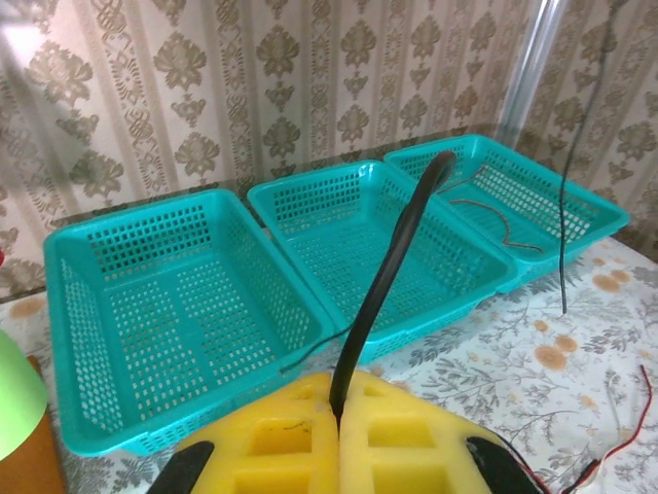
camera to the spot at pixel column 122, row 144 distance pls Looks like 0.552 meters.
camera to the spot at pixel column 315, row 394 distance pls Looks like 0.082 meters.
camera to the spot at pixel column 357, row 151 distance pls Looks like 0.773 meters.
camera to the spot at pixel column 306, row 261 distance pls Looks like 0.667 meters.
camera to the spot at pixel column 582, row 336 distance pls Looks like 0.571 meters.
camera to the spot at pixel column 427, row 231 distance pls Looks like 0.647 meters.
